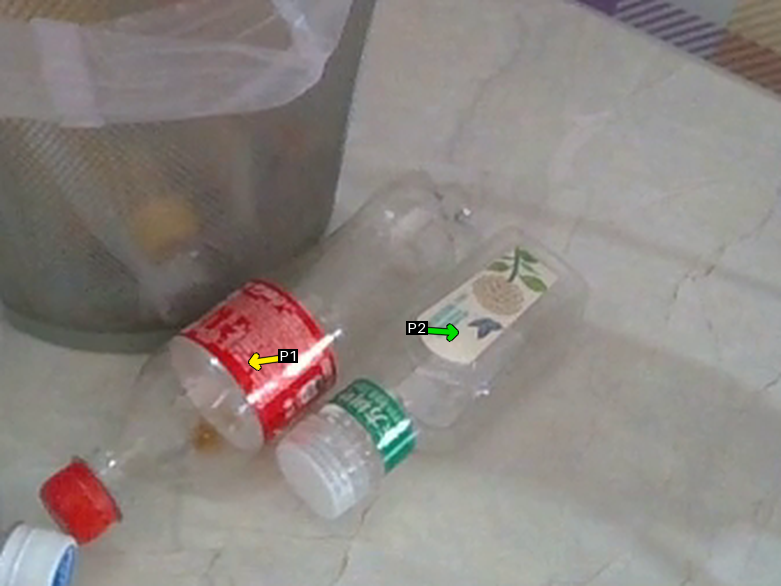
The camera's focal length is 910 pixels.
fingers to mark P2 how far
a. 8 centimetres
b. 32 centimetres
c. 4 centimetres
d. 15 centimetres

b.

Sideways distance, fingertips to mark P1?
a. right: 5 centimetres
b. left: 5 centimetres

b.

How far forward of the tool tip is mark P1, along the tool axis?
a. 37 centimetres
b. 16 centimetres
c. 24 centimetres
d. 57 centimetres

c.

